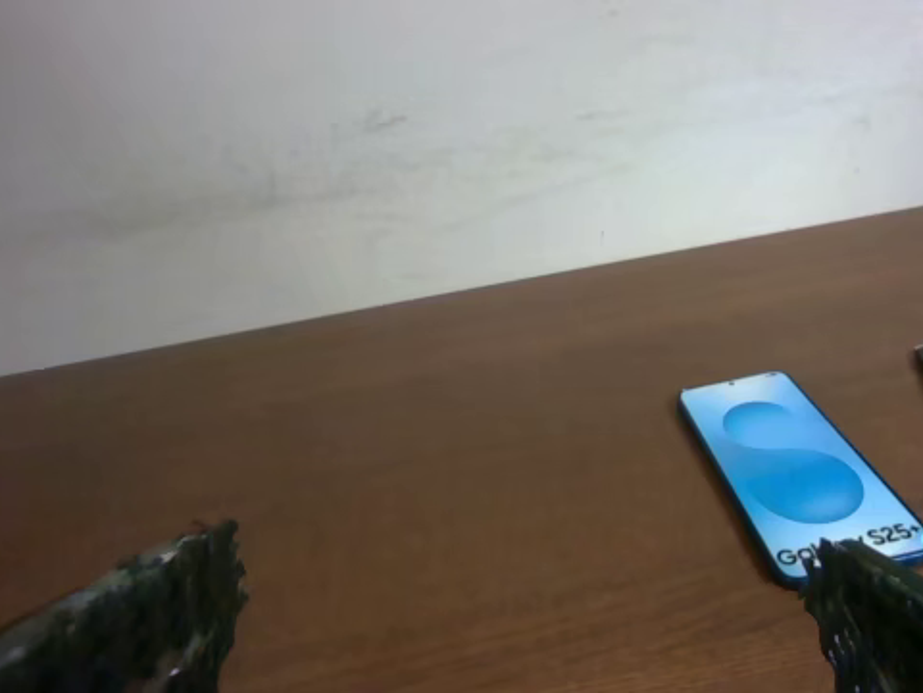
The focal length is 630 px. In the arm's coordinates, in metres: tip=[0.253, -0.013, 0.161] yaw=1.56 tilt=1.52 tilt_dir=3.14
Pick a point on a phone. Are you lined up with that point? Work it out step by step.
Phone: at (812, 493)
Going straight down, the gripper lands: below the image
Offset right in the image ≈ 0.118 m
Offset up in the image ≈ 0.176 m
Image right, in the arm's axes = (cos(yaw), sin(yaw)) = (cos(1.56), sin(1.56)) = (0.011, 1.000)
Image up, in the arm's axes = (-sin(yaw), cos(yaw)) = (-1.000, 0.011)
Move = offset right × image right + offset up × image up = 0.118 × (0.011, 1.000) + 0.176 × (-1.000, 0.011) = (-0.175, 0.120) m
Goal = tip + move = (0.253, -0.013) + (-0.175, 0.120) = (0.078, 0.107) m
Length of the move = √((-0.175)² + 0.120²) = 0.212 m
Lined up (within 0.02 m)? 0.212 ≥ 0.02, so no
